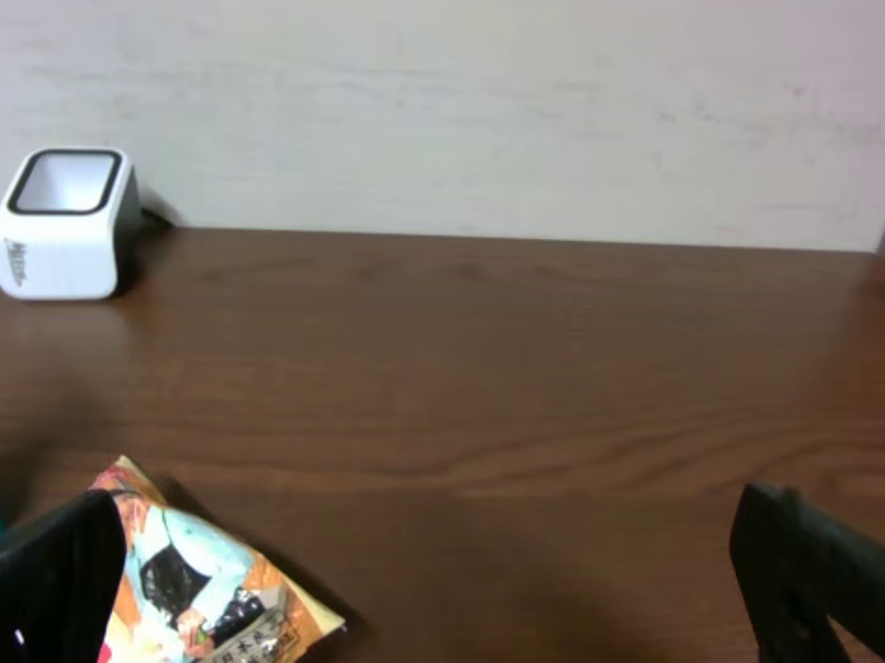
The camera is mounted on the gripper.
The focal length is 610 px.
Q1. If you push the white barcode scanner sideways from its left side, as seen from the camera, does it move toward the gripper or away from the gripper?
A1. toward the gripper

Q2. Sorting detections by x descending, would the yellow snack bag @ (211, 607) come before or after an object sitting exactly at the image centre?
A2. after

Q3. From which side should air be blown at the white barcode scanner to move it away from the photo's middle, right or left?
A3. right

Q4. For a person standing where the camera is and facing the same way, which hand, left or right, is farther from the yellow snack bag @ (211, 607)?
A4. right

